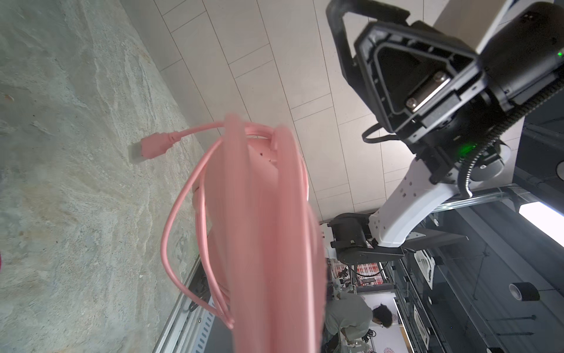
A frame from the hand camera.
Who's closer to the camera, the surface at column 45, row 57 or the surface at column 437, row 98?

surface at column 437, row 98

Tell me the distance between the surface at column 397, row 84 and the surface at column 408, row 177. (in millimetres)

226

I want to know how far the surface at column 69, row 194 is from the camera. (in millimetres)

298

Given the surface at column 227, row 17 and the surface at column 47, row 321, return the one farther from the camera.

surface at column 227, row 17

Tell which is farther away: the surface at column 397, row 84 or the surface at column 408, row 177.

surface at column 408, row 177

